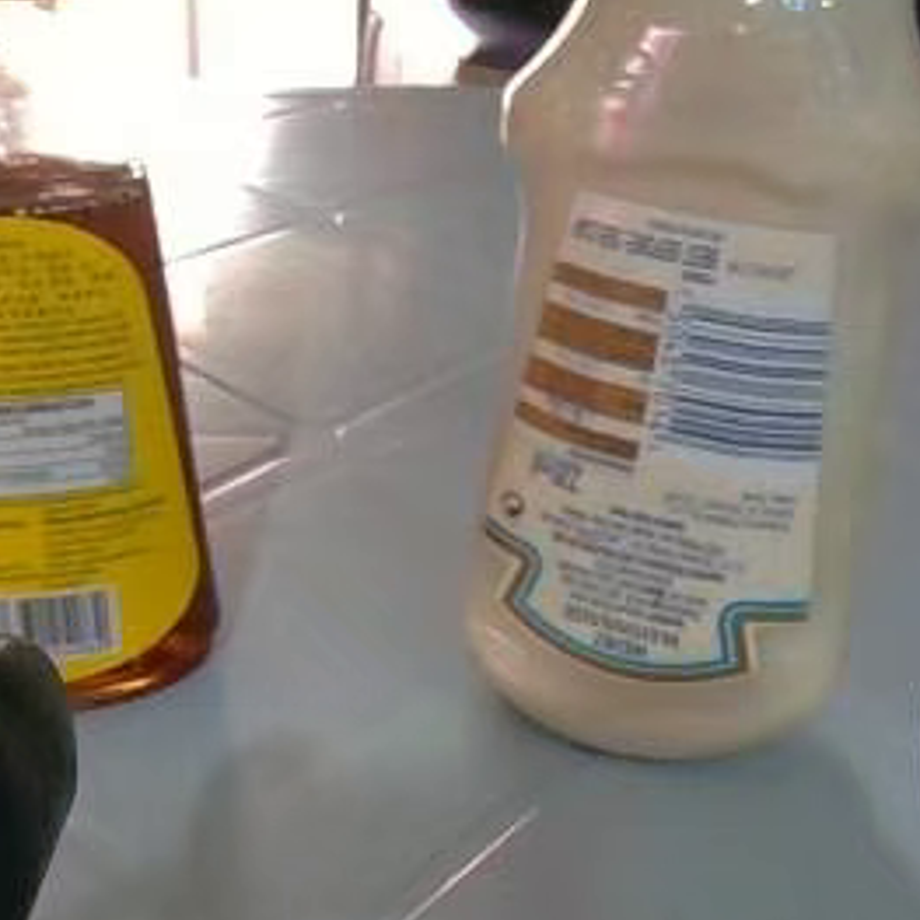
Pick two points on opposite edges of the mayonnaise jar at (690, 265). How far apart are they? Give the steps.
Real size ≈ 5.1 cm
Opposite edges: (519, 254), (900, 280)
Size in the image = √((900 − 519)² + (280 − 254)²) = 382 px
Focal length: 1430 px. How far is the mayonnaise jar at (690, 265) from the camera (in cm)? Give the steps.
Depth = focal length × real size ÷ size in the image = 1430 × 5.1 ÷ 382 = 19.1 cm
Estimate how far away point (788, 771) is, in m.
0.23
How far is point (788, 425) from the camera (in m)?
0.19
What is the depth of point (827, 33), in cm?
17.5
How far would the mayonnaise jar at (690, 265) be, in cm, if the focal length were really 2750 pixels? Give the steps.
Depth = focal length × real size ÷ size in the image = 2750 × 5.1 ÷ 382 = 36.7 cm
